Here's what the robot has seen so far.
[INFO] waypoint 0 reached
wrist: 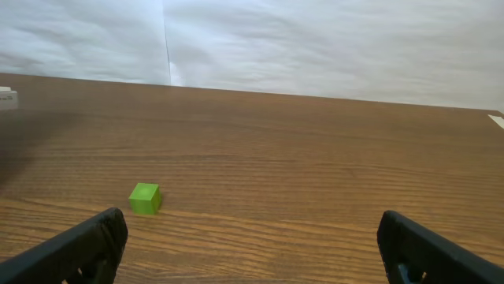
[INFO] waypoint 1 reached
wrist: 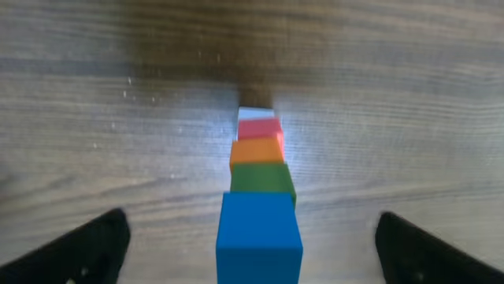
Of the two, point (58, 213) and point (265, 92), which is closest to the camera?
point (265, 92)

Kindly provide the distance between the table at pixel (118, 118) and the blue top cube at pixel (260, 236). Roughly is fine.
about 161mm

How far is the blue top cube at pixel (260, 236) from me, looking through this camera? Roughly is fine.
about 77mm

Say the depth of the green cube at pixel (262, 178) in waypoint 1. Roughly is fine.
about 112mm

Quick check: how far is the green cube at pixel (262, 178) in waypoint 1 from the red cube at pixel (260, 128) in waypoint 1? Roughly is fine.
about 45mm

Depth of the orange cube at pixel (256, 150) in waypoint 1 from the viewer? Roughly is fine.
about 131mm

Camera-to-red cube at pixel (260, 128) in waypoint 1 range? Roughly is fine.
about 151mm

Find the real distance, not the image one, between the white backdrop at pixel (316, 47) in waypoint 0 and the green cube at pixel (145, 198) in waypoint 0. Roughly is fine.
about 468mm

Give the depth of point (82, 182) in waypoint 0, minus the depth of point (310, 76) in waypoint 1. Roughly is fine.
167mm

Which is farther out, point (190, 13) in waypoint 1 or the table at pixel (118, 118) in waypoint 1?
the table at pixel (118, 118) in waypoint 1

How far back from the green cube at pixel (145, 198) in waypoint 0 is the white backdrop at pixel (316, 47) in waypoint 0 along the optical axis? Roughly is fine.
about 267mm

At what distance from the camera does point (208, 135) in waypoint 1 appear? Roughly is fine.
about 199mm

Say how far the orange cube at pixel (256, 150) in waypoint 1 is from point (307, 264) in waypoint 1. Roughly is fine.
about 177mm

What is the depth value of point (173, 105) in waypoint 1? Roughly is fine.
about 189mm

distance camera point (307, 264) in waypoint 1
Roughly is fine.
about 254mm

